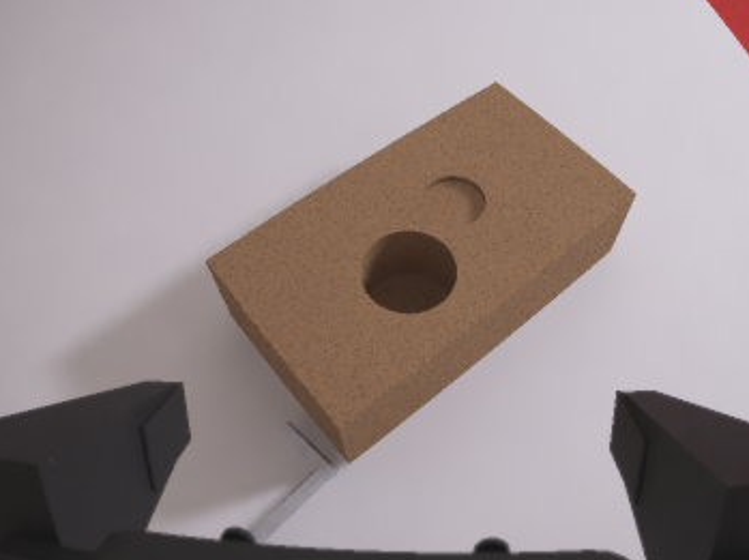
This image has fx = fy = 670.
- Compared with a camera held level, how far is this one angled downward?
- 59 degrees
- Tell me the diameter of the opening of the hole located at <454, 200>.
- 3.0 cm
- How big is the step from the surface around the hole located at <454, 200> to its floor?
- 0.4 cm
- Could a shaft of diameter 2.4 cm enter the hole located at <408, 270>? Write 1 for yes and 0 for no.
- 1
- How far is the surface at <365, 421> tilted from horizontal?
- 89 degrees
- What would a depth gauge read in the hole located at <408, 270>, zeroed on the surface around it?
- 3.7 cm
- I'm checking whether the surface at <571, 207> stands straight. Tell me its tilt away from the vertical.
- 90 degrees
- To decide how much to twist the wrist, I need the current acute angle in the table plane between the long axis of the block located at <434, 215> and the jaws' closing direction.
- 42 degrees
